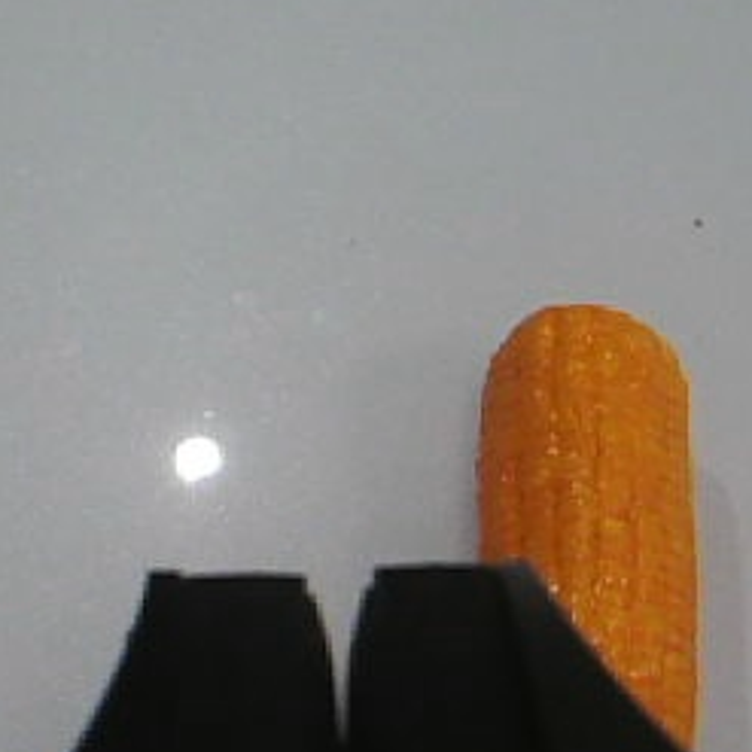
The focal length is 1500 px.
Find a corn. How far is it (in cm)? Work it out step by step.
Location: (586, 400)
Opposite edges: (482, 530), (692, 524)
Apparent span = √((692 - 482)² + (530 - 524)²) = 210 px
True span ≈ 4.6 cm
Distance from the camera = focal length × true span / apparent span = 1500 × 4.6 / 210 = 32.9 cm
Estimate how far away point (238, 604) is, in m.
0.109
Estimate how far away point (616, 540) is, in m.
0.323
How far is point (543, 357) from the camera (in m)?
0.353
